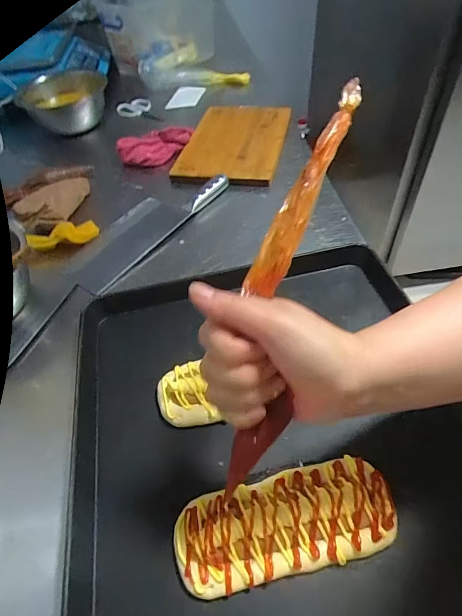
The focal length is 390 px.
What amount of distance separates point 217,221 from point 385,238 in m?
0.968

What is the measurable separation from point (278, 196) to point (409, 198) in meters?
0.747

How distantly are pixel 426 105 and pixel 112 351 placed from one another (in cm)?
96.4

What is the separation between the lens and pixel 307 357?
0.237 m

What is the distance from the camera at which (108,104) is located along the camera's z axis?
995 mm

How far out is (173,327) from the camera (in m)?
0.539

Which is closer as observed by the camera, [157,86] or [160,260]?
[160,260]

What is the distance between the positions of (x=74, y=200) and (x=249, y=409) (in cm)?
59.2

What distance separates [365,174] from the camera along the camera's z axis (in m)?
1.328

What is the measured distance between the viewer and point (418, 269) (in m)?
1.540

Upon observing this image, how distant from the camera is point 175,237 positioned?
61.5 centimetres

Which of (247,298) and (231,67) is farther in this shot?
(231,67)

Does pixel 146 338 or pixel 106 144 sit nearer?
pixel 146 338

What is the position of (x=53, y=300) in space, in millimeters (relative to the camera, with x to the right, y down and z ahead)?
(-276, -11, 601)

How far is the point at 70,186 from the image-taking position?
69.5 centimetres

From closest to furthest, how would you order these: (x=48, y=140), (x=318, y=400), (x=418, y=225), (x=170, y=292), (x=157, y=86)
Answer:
(x=318, y=400) < (x=170, y=292) < (x=48, y=140) < (x=157, y=86) < (x=418, y=225)

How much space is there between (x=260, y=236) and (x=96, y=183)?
15.41 inches

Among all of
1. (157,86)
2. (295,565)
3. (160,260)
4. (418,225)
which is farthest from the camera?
(418,225)

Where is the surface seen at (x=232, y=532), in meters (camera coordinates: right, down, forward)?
(0.001, 0.190, 0.327)

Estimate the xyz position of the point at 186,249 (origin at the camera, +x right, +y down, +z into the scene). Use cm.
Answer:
(-7.0, -9.1, 60.1)

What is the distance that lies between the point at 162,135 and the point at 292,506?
0.730 metres

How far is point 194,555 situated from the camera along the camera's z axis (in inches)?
12.66

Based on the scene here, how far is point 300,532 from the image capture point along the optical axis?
32.4 cm
